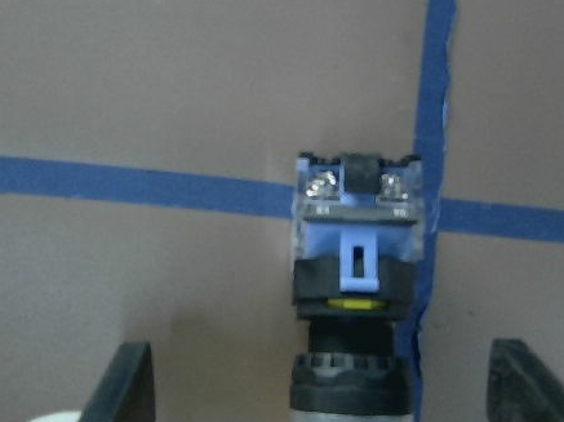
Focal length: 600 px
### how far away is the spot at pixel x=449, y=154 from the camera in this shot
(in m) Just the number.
0.177

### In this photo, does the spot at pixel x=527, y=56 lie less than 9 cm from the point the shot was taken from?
no

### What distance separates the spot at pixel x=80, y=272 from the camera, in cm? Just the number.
16.4

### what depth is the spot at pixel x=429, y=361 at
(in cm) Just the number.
17.4

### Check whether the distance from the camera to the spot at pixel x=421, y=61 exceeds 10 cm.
yes

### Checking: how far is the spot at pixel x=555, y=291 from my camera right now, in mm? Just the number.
178

